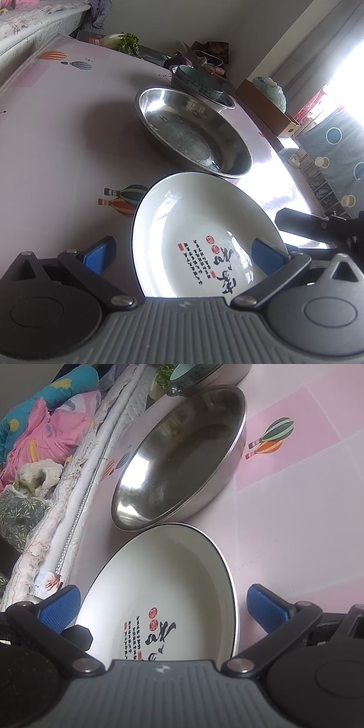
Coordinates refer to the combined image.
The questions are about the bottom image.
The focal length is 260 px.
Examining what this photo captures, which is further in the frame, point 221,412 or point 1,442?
point 1,442

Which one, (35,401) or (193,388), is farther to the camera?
(35,401)

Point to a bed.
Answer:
[36, 435]

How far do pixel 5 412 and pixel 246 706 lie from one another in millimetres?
2806

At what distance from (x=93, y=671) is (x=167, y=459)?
1.044 feet

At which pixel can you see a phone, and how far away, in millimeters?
[1,555], 579 millimeters

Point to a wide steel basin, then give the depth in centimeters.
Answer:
(180, 460), 31.7 centimeters

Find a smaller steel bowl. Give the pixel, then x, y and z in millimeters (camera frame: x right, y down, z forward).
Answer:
(233, 364), at (71, -230, 276)

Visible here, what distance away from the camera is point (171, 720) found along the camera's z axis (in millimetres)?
42

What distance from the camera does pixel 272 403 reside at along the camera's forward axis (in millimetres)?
239

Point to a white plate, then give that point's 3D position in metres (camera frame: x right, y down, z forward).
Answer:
(159, 579), at (-0.017, 0.026, 0.202)

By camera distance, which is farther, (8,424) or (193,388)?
(8,424)

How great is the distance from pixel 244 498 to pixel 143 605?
0.124 meters

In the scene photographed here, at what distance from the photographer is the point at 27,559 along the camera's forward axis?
0.467m

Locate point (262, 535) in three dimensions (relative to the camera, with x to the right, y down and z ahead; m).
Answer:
(0.058, -0.007, 0.182)

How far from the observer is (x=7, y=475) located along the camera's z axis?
0.838 meters

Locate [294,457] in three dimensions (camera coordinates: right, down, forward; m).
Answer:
(0.091, -0.069, 0.189)

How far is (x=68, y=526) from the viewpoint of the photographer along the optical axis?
0.586 metres

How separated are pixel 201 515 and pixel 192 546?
8.0 cm

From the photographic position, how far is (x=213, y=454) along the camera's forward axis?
269mm

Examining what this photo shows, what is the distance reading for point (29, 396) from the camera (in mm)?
1764

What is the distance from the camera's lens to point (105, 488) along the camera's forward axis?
1.624 ft
